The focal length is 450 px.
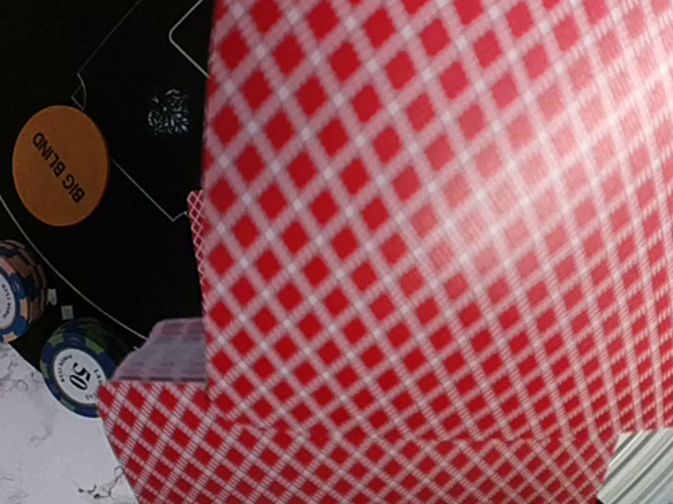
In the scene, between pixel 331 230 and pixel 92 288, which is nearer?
pixel 331 230

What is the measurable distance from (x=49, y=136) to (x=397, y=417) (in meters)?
0.178

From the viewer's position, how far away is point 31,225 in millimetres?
169

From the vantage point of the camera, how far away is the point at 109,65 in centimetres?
15.5

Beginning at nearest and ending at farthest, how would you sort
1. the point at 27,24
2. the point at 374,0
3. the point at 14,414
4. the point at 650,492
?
the point at 374,0, the point at 27,24, the point at 14,414, the point at 650,492

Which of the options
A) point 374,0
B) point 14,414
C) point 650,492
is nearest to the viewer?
point 374,0

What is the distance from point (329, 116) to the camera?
0.035m

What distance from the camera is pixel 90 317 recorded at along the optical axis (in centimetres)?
17.9

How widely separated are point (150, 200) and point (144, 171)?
1.2 cm

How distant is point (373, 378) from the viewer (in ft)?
0.144

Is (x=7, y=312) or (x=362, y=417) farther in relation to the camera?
(x=7, y=312)

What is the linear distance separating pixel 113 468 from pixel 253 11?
0.243 m

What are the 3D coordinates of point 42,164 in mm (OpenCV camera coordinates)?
(-122, -35, 159)

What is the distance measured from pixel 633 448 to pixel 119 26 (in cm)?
34.5

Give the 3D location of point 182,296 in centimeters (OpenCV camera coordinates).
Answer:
(-6.3, 1.8, 17.9)

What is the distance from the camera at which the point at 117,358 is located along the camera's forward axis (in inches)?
6.55

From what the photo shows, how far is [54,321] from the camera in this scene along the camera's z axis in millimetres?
179

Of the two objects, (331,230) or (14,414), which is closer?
(331,230)

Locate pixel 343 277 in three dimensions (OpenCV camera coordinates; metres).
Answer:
(0.001, 0.002, 0.040)

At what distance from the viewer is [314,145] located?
0.036m

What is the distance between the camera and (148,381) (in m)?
0.046

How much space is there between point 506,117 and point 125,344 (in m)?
0.188
